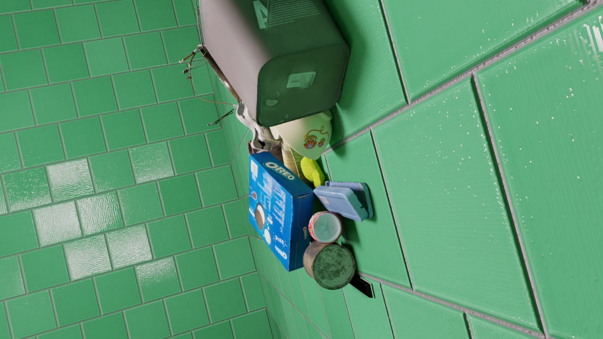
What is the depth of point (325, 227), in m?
0.835
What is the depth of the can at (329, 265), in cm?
87.7
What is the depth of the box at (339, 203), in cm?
79.8
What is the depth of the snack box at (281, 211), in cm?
101.2
